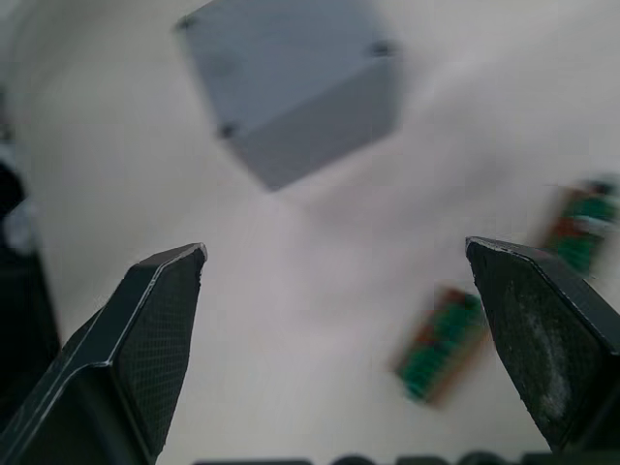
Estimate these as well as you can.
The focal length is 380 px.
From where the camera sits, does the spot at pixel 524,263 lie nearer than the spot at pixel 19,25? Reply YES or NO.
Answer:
YES
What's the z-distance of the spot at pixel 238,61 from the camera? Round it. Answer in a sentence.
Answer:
Its depth is about 15 centimetres.
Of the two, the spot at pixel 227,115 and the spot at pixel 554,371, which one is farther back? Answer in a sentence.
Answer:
The spot at pixel 227,115 is more distant.
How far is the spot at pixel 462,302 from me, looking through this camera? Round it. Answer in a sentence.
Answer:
The spot at pixel 462,302 sits about 15 centimetres away.
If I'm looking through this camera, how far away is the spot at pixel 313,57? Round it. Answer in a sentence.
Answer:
That's 14 centimetres.
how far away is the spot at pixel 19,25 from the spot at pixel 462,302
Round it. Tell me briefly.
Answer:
About 37 centimetres.
